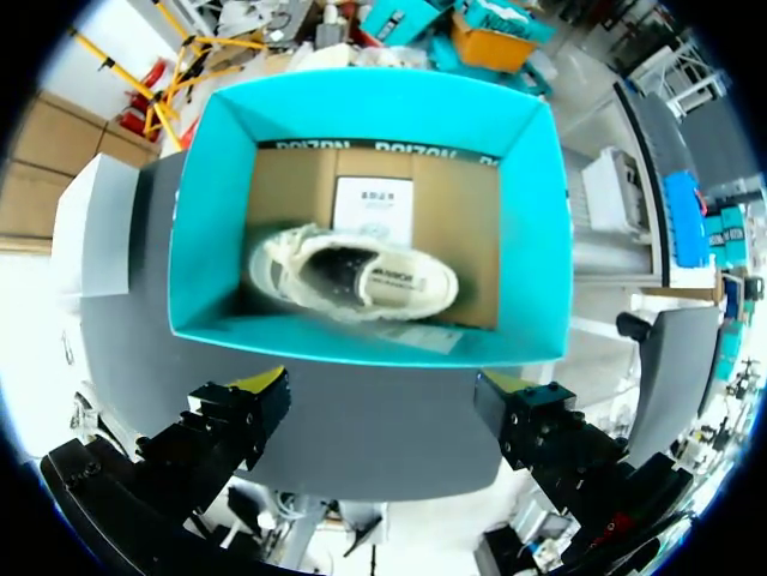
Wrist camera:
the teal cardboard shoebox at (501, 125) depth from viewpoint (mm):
250
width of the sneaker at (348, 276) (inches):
3.4
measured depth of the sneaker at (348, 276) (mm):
269
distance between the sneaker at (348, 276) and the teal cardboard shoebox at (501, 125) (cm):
26.7
